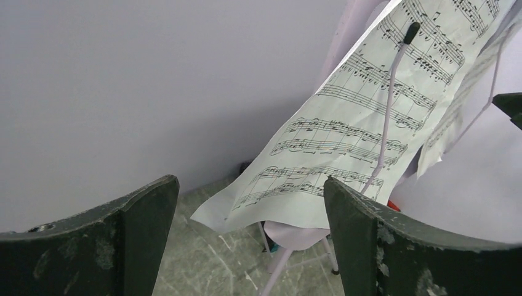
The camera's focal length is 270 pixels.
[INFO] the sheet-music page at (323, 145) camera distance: 0.199 metres
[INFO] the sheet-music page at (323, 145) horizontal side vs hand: Right
